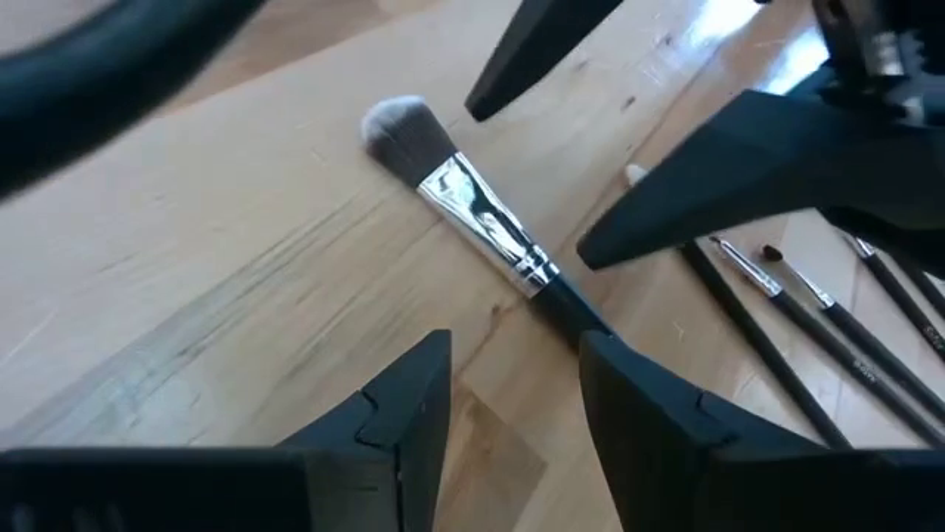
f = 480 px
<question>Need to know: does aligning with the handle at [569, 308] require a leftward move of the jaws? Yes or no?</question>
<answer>no</answer>
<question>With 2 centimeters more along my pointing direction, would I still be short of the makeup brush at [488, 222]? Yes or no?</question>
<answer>yes</answer>
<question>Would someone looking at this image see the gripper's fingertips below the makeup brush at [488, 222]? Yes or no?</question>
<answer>yes</answer>
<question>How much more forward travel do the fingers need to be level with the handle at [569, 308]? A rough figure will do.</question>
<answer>roughly 0.03 meters</answer>
